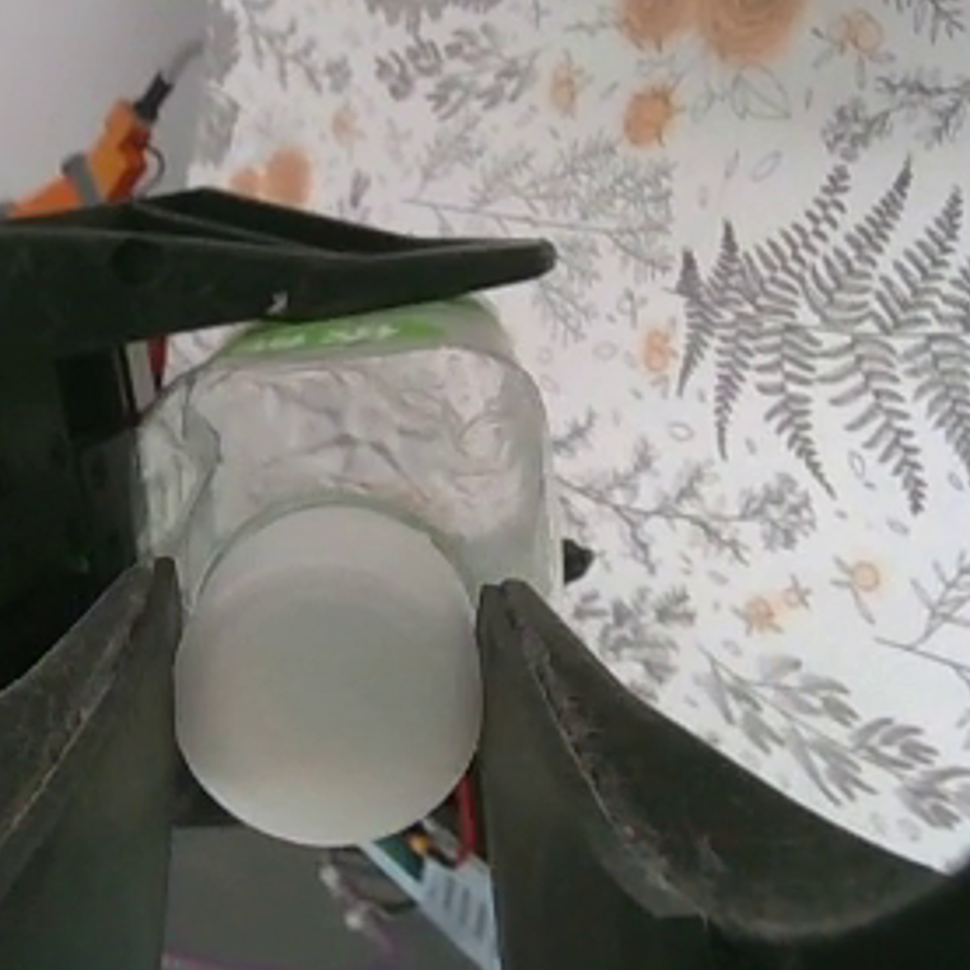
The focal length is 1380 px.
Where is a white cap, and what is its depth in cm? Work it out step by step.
Position in the image: (327, 674)
Edge pixels: (329, 502), (329, 845)
Size in the image = 845 - 502 = 343 px
Actual size ≈ 3.6 cm
Distance from the camera = focal length · actual size / size in the image = 1380 · 3.6 / 343 = 14.5 cm
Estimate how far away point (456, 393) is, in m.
0.189
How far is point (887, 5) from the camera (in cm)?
40.0
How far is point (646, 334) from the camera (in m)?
0.482
